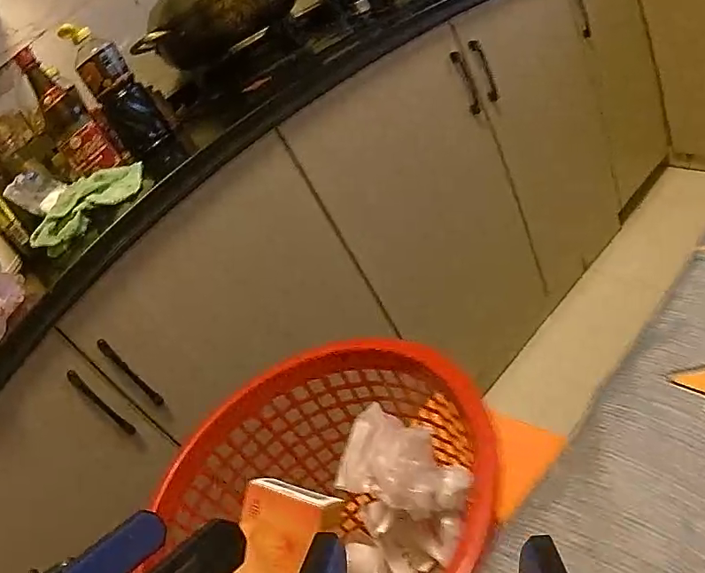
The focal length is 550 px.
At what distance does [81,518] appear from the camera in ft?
2.131

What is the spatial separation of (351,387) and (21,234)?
2.361 feet

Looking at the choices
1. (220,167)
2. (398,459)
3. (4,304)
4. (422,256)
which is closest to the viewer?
(398,459)

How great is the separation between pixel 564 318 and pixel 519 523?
1137 mm

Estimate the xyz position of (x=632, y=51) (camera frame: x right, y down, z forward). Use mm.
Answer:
(710, -678, 1235)

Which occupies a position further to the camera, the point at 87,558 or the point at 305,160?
the point at 305,160

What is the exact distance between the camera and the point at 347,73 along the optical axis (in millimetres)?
786

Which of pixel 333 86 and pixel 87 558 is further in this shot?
pixel 333 86

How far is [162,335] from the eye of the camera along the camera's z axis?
69.6cm

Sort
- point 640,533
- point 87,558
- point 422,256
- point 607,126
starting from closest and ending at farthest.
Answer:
point 640,533 < point 87,558 < point 422,256 < point 607,126

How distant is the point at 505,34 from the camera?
95.9cm

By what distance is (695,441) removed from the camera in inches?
6.62

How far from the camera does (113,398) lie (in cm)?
66.5

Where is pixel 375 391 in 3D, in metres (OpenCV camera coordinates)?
(0.013, 0.061, 0.310)

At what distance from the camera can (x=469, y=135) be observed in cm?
96.4

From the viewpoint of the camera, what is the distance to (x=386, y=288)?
3.030 ft

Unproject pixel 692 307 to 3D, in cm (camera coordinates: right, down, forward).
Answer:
(15.5, 0.3, 21.6)

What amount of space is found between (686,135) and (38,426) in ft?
5.679

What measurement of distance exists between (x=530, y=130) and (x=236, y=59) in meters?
0.600

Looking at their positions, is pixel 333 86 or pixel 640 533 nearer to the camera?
pixel 640 533

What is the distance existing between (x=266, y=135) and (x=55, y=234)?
32.0 cm

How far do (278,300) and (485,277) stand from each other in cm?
46.5

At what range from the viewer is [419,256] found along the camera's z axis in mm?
952
